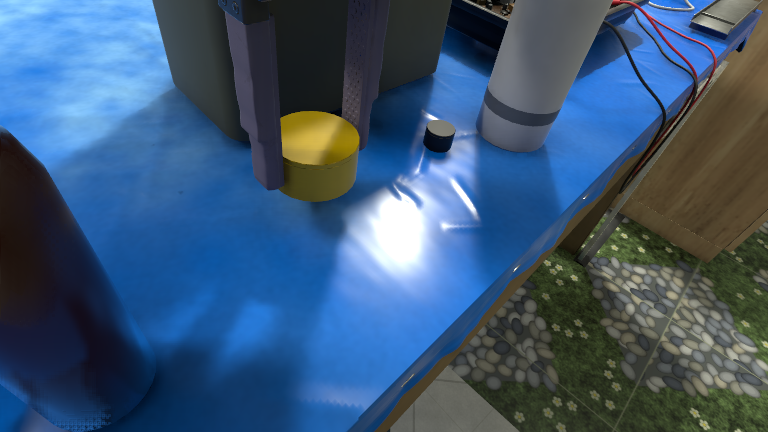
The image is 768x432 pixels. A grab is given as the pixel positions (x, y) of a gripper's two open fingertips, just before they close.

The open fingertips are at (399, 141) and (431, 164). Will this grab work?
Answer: No

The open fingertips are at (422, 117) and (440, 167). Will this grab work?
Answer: Yes

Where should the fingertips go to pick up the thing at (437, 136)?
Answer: [[424, 119], [447, 165]]

